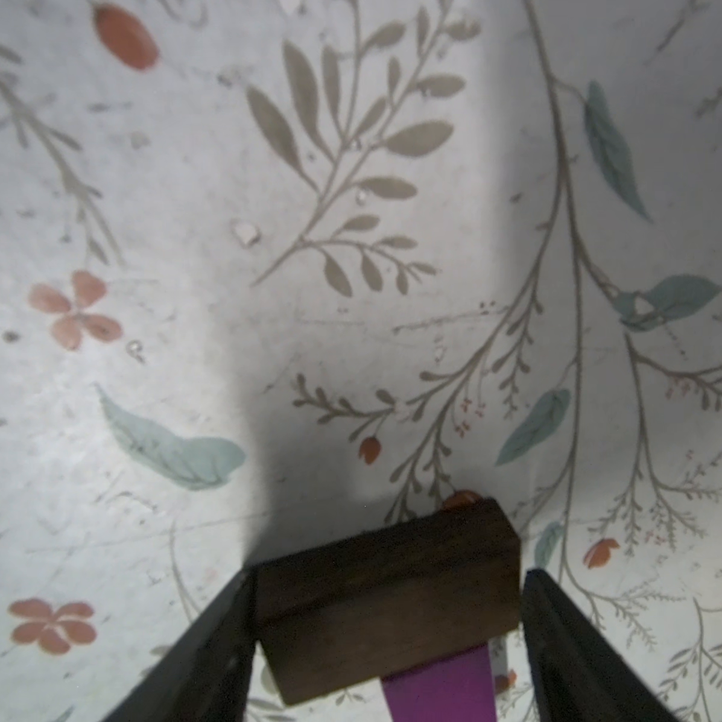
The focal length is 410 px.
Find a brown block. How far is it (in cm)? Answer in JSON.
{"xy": [371, 605], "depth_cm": 8.6}
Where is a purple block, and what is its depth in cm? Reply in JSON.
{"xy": [444, 690], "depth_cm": 10.3}
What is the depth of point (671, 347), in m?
0.10
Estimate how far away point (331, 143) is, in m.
0.07
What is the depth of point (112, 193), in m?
0.06
